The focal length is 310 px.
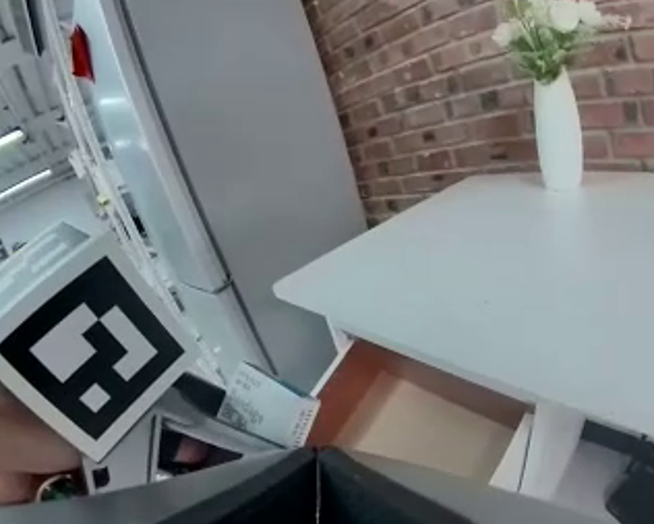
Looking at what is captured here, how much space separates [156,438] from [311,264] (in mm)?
371

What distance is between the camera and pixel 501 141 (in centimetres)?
66.7

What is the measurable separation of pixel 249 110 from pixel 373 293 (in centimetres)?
61.1

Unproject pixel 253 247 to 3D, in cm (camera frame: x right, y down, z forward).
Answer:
(-18.0, -3.7, 76.5)

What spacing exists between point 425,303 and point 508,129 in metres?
0.586

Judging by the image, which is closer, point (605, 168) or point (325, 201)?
point (605, 168)

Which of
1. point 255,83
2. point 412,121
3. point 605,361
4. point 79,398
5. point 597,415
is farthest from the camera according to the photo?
point 412,121

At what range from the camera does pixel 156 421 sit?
0.121 meters

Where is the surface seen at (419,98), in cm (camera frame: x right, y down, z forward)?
(23.7, -42.8, 77.3)

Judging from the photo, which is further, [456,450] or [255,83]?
[255,83]

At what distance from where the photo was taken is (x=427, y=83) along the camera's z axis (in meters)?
0.737

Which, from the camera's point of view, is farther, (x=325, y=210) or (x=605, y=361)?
(x=325, y=210)

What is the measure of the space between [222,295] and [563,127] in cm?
75.0

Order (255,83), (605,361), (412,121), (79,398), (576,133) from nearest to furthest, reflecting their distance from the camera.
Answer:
(79,398)
(605,361)
(576,133)
(255,83)
(412,121)

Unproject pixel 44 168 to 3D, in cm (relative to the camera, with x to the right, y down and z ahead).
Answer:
(-447.2, -162.6, 401.4)

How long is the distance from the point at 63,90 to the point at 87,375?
2243 millimetres

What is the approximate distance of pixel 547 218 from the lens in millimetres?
383

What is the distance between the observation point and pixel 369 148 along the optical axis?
97.3 centimetres

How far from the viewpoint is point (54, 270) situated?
0.304ft

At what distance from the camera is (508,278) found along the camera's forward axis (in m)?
0.279

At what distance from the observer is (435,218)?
1.684ft

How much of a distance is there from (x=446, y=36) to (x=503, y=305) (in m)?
0.702

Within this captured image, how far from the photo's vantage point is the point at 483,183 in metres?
0.659
